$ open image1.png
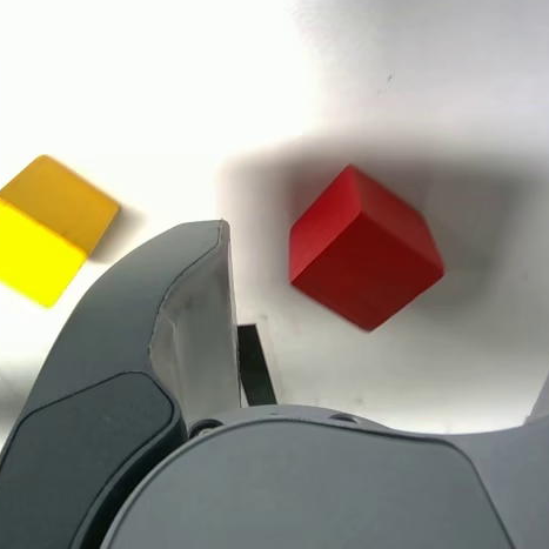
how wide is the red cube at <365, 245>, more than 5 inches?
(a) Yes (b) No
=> b
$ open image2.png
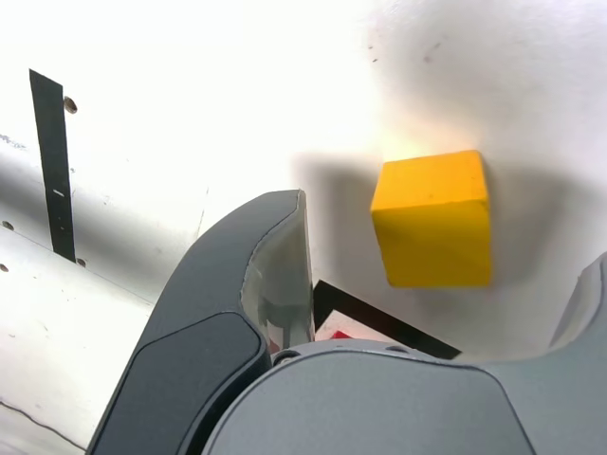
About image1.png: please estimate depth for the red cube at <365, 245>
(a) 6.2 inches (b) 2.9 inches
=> a
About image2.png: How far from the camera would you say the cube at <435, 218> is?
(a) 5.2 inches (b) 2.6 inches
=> a
